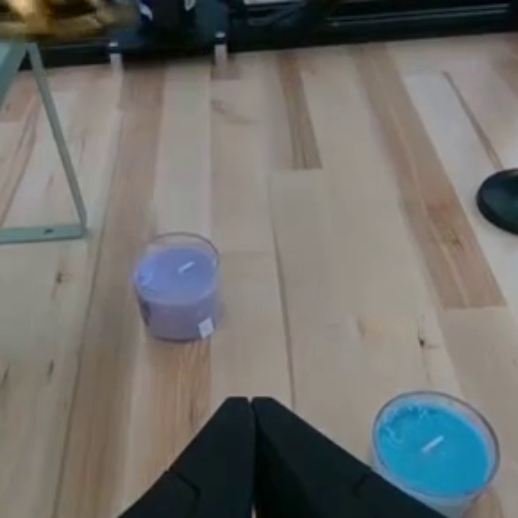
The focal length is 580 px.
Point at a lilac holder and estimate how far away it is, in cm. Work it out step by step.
Pixel: (174, 284)
Endpoints: (134, 286), (220, 286)
Size in pixels = 220 − 134 = 86 px
Real size ≈ 5.1 cm
Distance = focal length × real size ÷ size in pixels = 580 × 5.1 ÷ 86 = 34.4 cm
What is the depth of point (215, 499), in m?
0.07
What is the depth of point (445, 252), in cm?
39.3
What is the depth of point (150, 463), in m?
0.31
